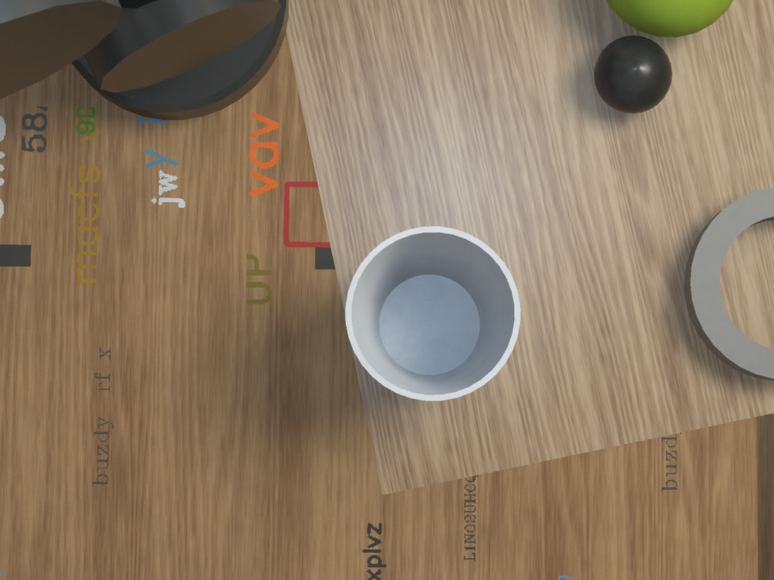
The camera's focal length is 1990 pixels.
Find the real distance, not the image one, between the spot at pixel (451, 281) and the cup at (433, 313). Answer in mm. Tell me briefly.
Estimated: 21 mm.

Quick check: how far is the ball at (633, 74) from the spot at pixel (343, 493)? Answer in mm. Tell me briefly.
That's roughly 286 mm.

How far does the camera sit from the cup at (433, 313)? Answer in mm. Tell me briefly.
It's about 1132 mm away.

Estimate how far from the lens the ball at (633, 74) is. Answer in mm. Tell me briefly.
About 1102 mm from the camera.

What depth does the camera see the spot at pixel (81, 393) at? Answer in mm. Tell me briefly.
Around 1134 mm.

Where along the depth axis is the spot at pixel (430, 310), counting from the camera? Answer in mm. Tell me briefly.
Approximately 1132 mm.

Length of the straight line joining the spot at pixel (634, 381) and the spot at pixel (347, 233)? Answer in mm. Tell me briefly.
184 mm

